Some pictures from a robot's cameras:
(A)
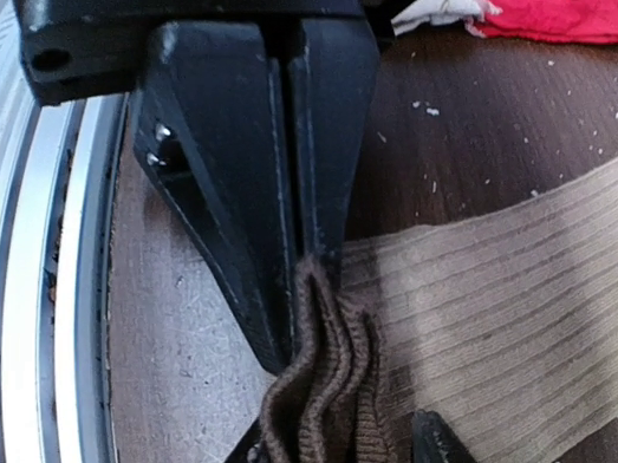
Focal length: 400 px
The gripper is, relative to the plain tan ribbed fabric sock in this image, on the left.
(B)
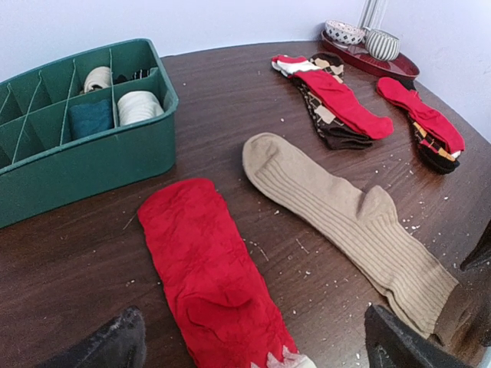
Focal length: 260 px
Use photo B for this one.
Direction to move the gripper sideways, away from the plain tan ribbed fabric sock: left.
